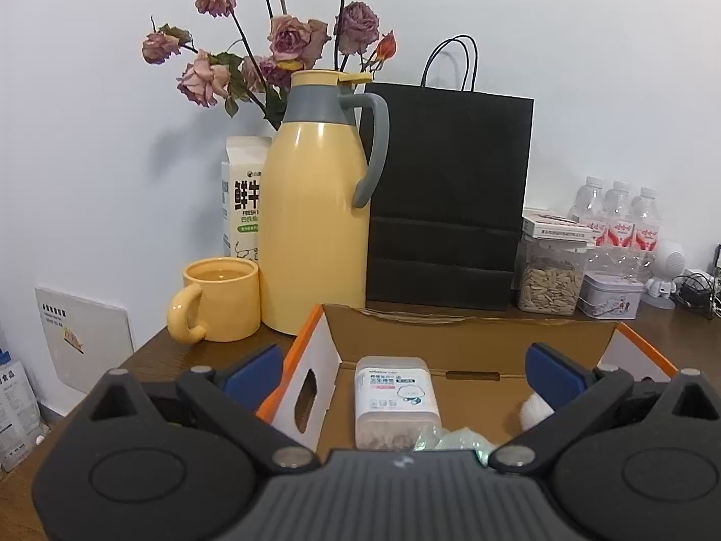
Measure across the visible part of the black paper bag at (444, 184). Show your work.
True size ≈ 32.5 cm
Edge pixels: (439, 304), (449, 90)
Size in pixels = √((449 − 439)² + (304 − 90)²) = 214 px
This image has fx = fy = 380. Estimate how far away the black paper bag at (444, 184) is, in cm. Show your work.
Distance = focal length × true size ÷ size in pixels = 380 × 32.5 ÷ 214 = 57.7 cm
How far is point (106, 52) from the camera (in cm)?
57.8
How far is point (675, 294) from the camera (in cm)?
66.1
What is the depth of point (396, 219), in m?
0.563
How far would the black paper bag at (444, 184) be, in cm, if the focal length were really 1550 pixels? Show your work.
Distance = focal length × true size ÷ size in pixels = 1550 × 32.5 ÷ 214 = 235.4 cm
